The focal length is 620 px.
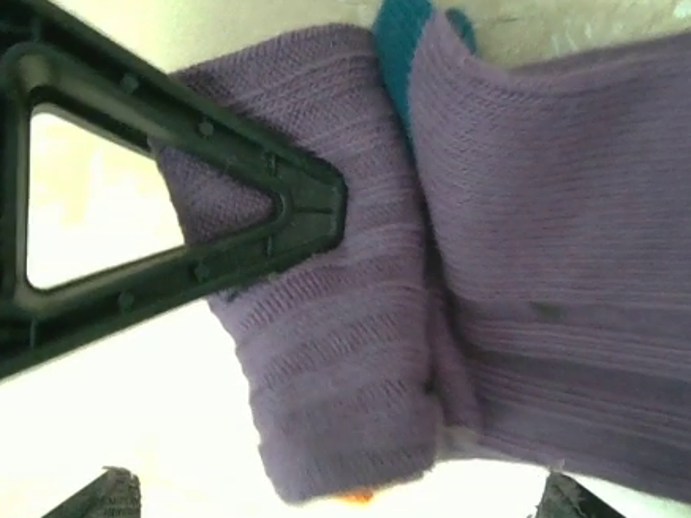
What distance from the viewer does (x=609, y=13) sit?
12.0 cm

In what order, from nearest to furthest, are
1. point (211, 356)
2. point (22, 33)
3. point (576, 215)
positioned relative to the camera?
point (22, 33)
point (576, 215)
point (211, 356)

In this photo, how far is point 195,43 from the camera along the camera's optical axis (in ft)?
0.641

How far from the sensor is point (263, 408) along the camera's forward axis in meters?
0.121

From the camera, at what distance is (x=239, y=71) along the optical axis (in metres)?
0.119

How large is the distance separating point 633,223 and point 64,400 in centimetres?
22.6

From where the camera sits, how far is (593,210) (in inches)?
4.50

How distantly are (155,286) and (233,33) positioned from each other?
10.3cm

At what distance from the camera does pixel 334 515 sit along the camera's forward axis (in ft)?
0.526

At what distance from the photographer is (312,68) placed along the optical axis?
0.395 feet

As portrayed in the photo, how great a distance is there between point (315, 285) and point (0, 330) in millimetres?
55

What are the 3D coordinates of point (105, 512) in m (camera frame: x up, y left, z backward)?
(-0.034, 0.032, -0.080)

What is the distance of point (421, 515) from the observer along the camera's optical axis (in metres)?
0.144

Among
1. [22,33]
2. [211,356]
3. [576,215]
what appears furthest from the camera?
[211,356]

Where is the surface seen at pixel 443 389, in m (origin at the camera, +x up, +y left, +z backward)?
(-0.026, -0.020, -0.125)

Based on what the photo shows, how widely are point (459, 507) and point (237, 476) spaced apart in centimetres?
7.4

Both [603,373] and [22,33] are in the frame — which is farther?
[603,373]

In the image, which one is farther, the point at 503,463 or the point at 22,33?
the point at 503,463

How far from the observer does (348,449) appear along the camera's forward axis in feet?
0.367

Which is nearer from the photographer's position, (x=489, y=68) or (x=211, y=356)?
(x=489, y=68)

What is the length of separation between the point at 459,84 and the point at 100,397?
184mm

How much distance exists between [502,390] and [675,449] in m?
0.033

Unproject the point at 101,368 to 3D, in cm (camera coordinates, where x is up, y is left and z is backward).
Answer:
(-4.1, 9.2, -23.1)
